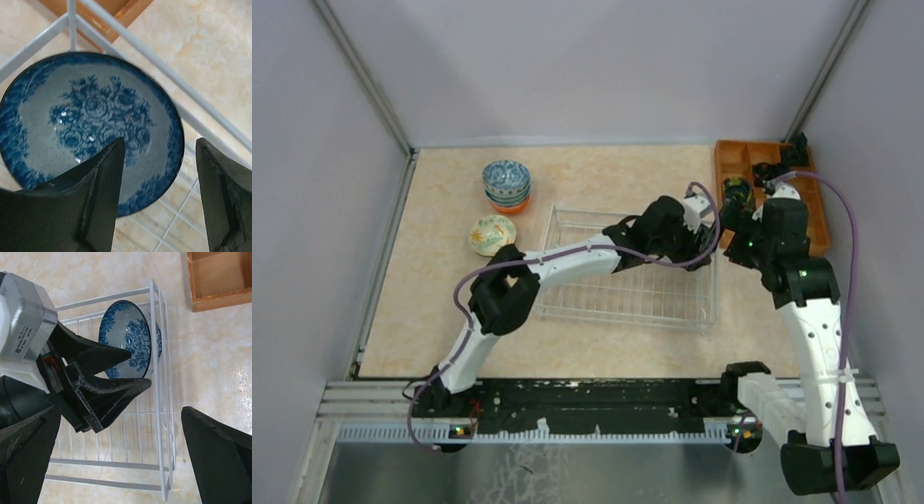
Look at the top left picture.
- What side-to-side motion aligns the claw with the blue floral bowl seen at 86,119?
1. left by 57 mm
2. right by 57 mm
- 1
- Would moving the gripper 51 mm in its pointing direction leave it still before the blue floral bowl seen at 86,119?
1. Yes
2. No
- 2
